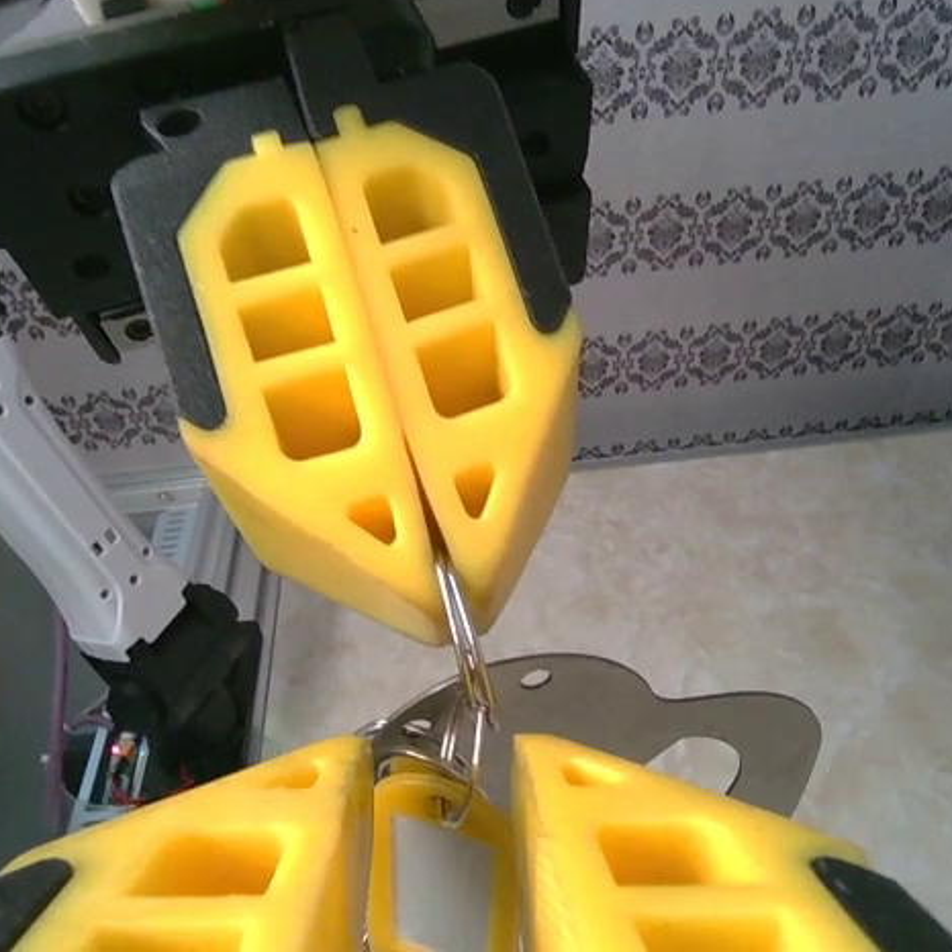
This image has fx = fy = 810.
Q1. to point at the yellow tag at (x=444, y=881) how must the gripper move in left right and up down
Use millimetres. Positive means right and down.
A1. [+0, +19]

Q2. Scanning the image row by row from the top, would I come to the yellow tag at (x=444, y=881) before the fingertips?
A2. no

